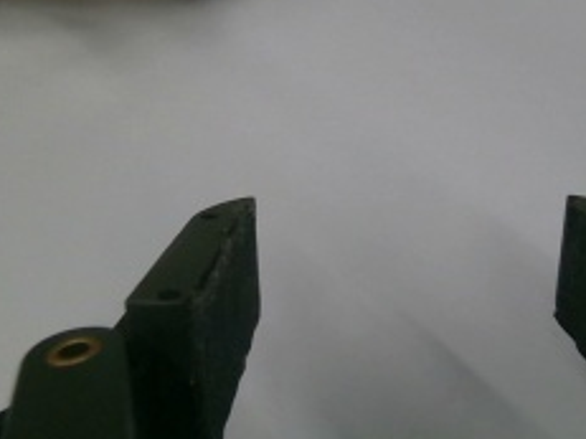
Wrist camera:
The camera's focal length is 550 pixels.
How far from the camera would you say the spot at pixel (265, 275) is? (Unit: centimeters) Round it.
14

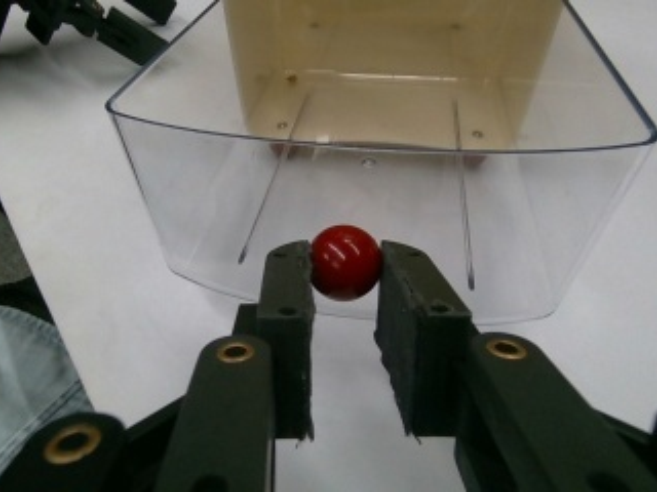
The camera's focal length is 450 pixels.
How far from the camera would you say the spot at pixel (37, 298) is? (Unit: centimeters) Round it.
30

